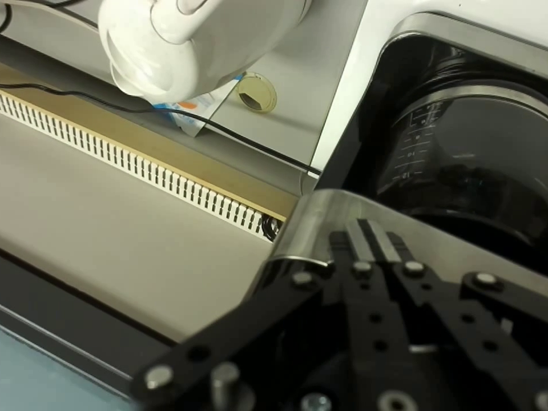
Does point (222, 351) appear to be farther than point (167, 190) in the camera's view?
No

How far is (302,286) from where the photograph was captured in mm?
120

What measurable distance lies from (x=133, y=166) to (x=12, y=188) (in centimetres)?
18.4

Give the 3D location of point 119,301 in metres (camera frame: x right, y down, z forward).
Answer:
(-0.208, 0.129, 0.569)

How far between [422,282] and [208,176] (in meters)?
0.577

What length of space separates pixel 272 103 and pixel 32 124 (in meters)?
0.431

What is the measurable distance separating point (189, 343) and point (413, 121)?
0.266 meters

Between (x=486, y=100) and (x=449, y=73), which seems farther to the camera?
(x=449, y=73)

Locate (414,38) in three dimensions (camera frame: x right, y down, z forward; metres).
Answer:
(0.110, -0.131, 0.326)

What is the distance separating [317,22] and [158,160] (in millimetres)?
322

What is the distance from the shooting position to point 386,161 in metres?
0.303

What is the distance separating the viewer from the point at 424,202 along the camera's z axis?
25.6 centimetres

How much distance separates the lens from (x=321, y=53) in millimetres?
595

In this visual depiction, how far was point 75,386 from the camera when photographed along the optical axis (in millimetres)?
581

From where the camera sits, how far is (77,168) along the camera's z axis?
71.7 centimetres

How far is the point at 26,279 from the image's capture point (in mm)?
562

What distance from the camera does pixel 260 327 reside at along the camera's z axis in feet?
0.331

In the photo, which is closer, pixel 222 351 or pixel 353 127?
pixel 222 351

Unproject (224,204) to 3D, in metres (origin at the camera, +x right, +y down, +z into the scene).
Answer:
(-0.079, -0.002, 0.670)

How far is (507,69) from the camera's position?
12.02 inches

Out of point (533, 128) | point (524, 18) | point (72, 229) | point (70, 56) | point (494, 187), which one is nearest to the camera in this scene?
point (494, 187)

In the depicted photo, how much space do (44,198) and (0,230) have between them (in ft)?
0.254

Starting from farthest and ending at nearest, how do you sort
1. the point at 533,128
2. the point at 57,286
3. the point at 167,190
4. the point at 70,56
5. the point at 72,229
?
the point at 70,56 > the point at 167,190 > the point at 72,229 > the point at 57,286 > the point at 533,128
